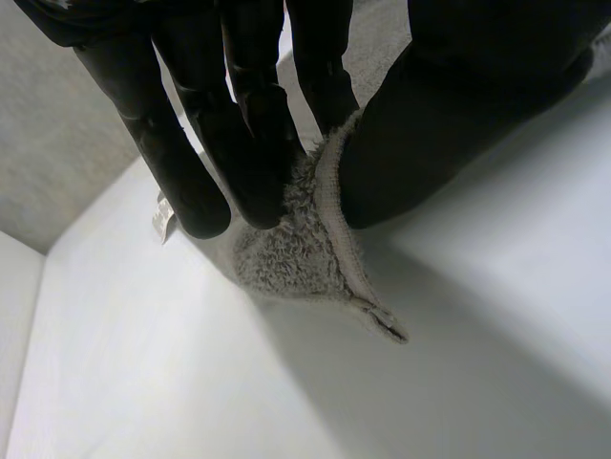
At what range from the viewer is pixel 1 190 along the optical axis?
0.610 meters

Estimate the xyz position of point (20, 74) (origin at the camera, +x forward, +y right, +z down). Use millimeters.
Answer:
(569, -438, -243)

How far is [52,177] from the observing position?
25.13 inches

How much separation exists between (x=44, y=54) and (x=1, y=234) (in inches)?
11.72

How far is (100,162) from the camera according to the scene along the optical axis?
66.5cm

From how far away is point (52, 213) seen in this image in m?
0.657

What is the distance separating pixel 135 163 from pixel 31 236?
0.218 metres

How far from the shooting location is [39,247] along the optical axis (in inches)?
25.97

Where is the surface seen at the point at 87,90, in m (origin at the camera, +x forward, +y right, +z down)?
(0.616, -0.363, -0.236)

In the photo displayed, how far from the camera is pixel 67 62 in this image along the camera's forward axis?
1.939 ft

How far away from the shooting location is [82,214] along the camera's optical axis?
0.674 m

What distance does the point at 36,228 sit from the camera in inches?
25.71

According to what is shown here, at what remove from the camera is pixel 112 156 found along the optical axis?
26.38 inches

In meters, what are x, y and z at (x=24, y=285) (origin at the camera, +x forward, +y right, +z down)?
(0.551, -0.419, 0.078)

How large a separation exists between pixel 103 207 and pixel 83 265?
0.467 ft
